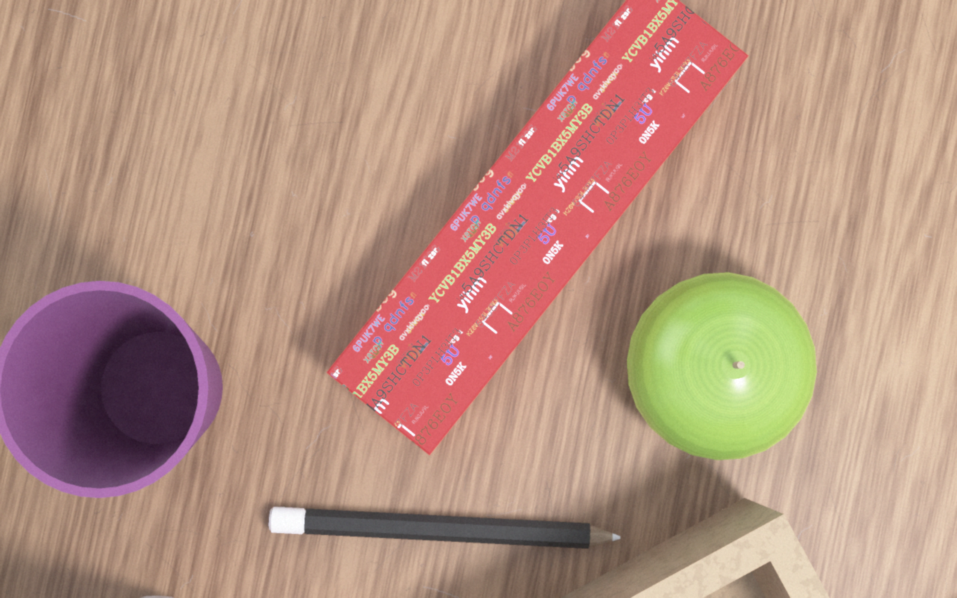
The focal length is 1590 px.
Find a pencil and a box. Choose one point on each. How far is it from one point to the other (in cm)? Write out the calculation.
Pencil: pixel (437, 528), depth ~ 59.7 cm
Box: pixel (536, 217), depth ~ 57.8 cm
Gap across the image ~ 12.2 cm
Depth gap = 59.7 - 57.8 = 1.9 cm
Straight-line distance = sqrt(gap across the image**2 + depth gap**2) = sqrt(12.2**2 + 1.9**2) = 12.3 cm
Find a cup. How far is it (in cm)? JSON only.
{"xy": [104, 389], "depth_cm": 60.4}
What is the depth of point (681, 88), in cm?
58.1
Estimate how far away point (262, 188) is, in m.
0.612
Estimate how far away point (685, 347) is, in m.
0.552
